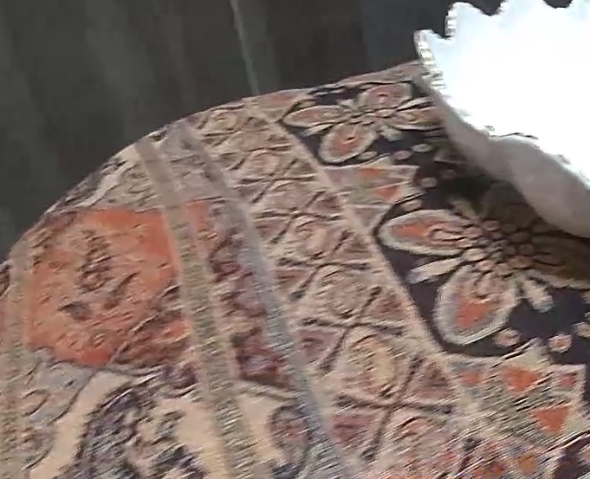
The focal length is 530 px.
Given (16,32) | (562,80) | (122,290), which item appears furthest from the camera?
(16,32)

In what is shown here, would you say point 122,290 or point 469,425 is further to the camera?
point 122,290

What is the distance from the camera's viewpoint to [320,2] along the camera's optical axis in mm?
446

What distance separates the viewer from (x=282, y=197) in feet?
0.951

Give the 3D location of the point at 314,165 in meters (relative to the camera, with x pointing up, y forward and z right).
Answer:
(0.043, 0.308, 0.010)

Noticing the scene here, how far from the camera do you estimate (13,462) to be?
0.638 ft

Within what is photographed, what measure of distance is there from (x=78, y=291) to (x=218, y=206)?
89 mm

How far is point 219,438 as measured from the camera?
7.18 inches

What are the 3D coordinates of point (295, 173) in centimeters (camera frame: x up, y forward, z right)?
(3.8, 30.6, 0.0)

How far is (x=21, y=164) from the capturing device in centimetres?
44.4

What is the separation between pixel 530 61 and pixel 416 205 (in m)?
0.146

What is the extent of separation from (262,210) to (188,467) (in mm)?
146

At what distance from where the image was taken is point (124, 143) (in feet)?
1.542

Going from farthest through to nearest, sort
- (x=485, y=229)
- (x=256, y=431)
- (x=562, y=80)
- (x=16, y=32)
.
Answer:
(x=16, y=32), (x=562, y=80), (x=485, y=229), (x=256, y=431)

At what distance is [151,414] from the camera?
19.7cm

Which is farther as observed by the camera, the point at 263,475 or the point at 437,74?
the point at 437,74

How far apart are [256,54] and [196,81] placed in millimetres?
57

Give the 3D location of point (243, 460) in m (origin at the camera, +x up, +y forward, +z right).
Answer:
(-0.075, 0.173, -0.020)

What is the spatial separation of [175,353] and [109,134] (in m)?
0.306

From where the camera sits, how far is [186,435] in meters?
0.186

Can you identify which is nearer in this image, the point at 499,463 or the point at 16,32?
the point at 499,463

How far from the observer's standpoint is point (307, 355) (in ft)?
0.668
